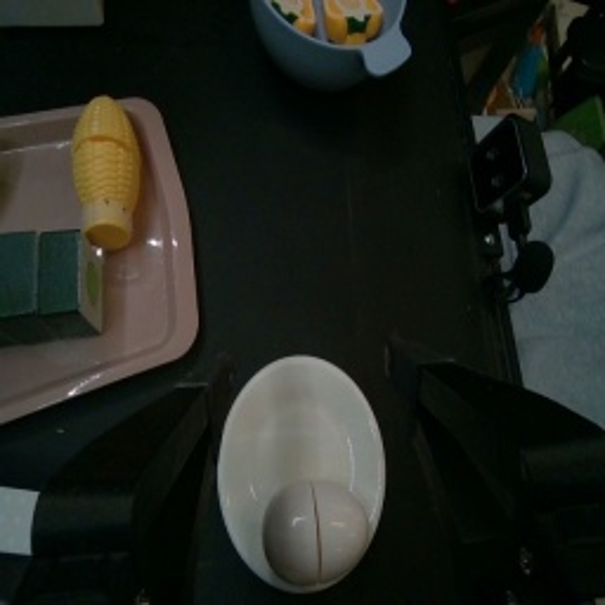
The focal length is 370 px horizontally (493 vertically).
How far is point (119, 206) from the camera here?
209mm

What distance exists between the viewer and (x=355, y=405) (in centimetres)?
22.9

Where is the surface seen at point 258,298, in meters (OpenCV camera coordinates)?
(-0.029, -0.003, 0.243)

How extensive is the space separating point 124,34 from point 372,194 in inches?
8.05

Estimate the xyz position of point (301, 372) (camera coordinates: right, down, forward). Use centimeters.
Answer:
(-0.1, 3.1, 22.6)

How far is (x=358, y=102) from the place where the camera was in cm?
29.4

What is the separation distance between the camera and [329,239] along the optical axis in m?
0.263

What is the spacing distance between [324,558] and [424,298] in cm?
15.1

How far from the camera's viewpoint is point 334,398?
0.229 meters

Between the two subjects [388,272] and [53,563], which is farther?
[388,272]

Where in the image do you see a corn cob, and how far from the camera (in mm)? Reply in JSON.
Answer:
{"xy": [102, 166], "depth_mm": 207}

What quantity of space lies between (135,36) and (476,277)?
0.946 ft

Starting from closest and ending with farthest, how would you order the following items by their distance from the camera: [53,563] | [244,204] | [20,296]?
1. [53,563]
2. [20,296]
3. [244,204]

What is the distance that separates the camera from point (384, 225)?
27.3 cm

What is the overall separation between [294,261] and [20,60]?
21.5 cm

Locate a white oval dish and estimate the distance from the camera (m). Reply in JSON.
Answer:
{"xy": [289, 450], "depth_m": 0.221}

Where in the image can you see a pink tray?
(147, 355)

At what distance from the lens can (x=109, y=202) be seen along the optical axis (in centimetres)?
20.6

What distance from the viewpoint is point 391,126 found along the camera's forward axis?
11.61 inches

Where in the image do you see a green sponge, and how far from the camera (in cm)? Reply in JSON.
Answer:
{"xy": [48, 289], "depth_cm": 18.5}

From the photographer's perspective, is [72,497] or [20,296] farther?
[20,296]
